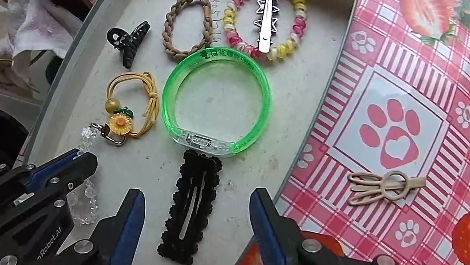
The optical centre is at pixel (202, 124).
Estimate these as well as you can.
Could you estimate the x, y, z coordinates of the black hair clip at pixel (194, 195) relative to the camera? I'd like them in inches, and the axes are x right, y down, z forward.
(0.0, 1.8, 7.0)
